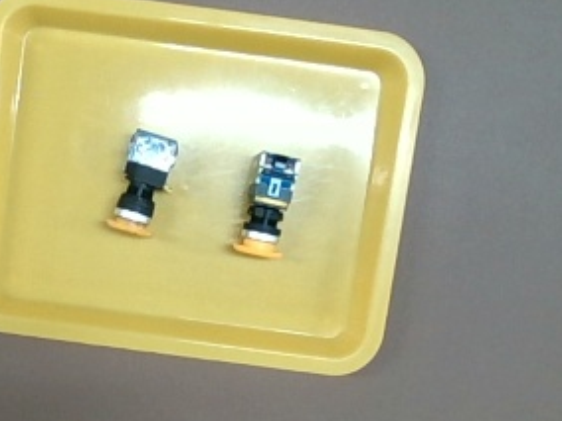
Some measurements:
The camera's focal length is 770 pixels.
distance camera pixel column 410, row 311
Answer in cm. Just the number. 63.9
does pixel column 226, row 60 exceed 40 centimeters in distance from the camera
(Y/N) Y
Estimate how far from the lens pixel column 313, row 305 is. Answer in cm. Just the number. 62.9
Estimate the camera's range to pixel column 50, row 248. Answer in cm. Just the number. 59.5
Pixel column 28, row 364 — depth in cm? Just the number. 59.3
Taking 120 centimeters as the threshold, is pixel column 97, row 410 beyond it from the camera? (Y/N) N
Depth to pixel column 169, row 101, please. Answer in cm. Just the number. 60.6
